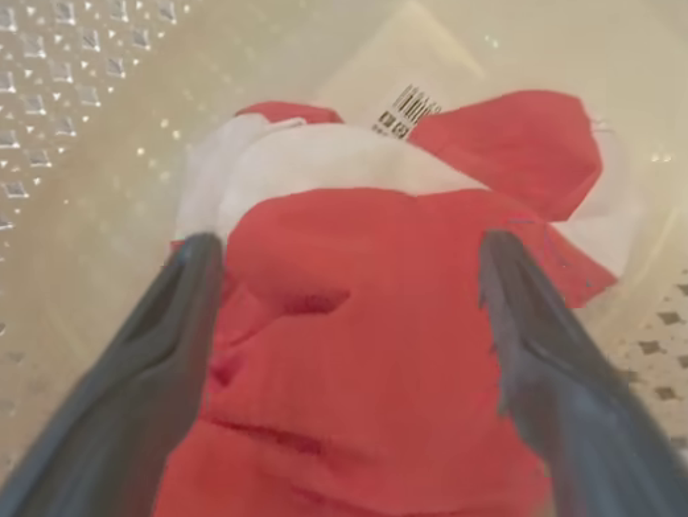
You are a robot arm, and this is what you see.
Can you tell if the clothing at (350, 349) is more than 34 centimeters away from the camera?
No
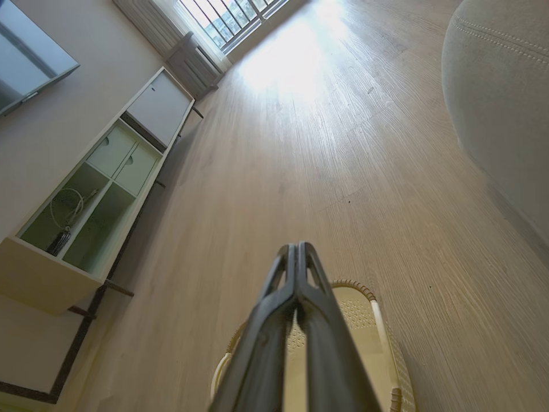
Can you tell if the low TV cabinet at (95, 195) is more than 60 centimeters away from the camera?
Yes
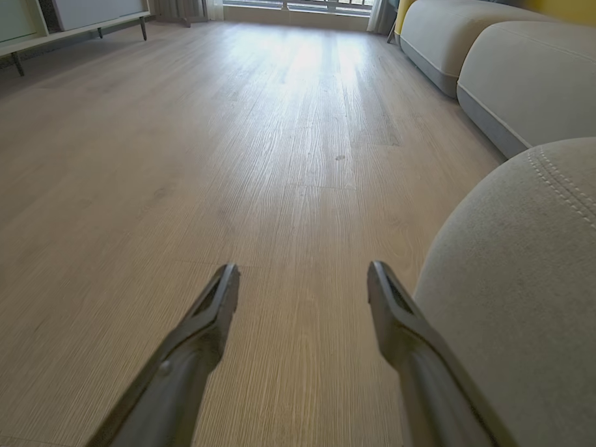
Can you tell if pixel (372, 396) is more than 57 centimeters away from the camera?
No
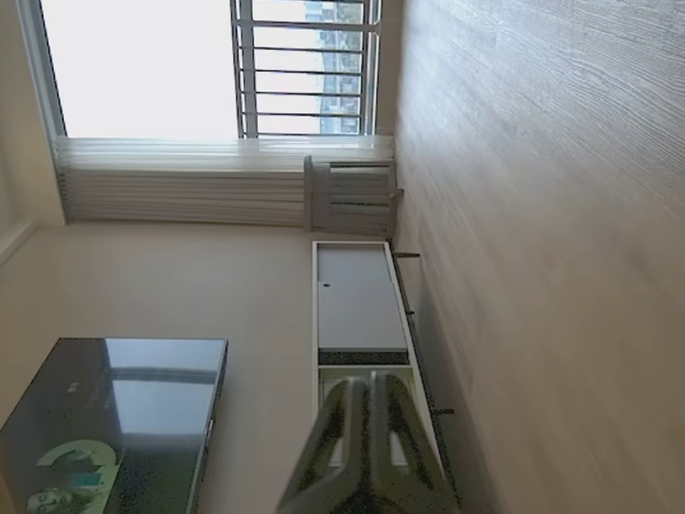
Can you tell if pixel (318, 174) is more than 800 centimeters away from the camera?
No
